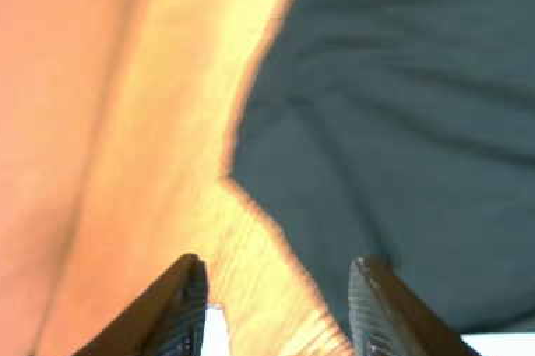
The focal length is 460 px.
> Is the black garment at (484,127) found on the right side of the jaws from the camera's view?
Yep.
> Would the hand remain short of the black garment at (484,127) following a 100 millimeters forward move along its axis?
Yep.
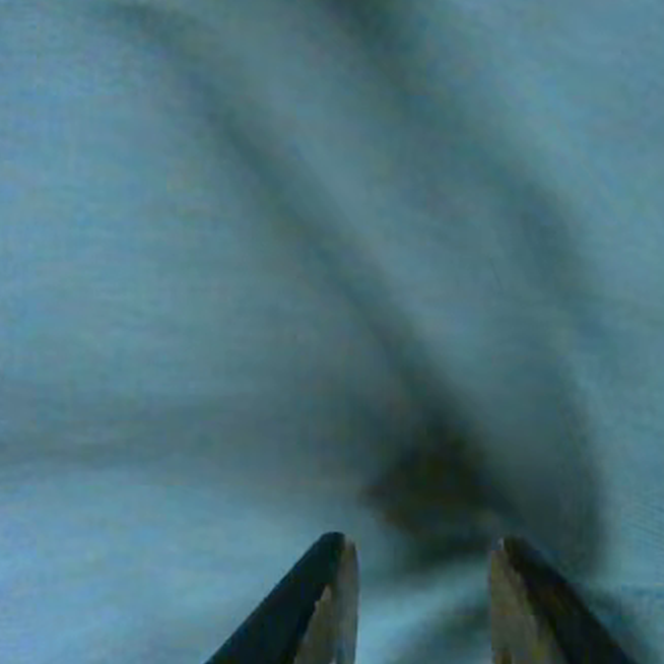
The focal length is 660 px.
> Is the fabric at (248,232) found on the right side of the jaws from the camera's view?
Nope.
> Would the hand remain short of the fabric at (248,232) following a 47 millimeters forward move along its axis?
Nope.
